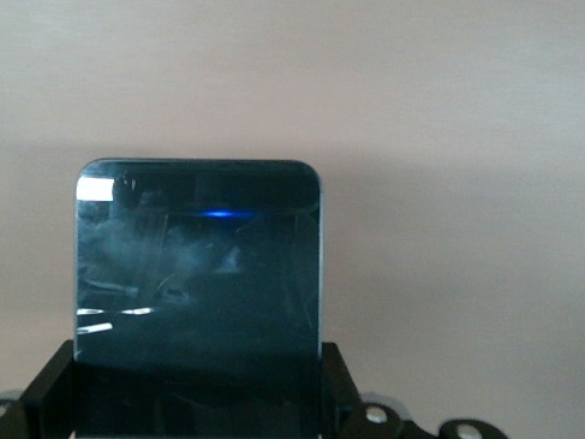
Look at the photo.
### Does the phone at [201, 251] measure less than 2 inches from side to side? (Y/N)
N

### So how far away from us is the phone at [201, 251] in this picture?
Maybe 5.5 inches.

